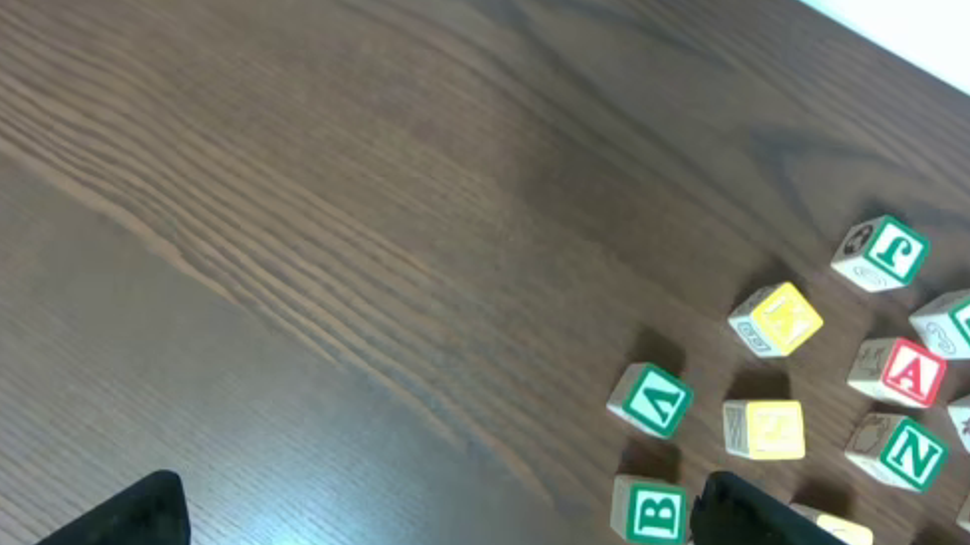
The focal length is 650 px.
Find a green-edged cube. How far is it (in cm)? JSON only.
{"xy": [650, 400], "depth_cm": 34.5}
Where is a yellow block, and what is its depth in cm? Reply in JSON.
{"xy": [786, 319], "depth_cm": 35.1}
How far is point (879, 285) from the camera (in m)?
0.368
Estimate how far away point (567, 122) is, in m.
0.399
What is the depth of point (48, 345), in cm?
37.9
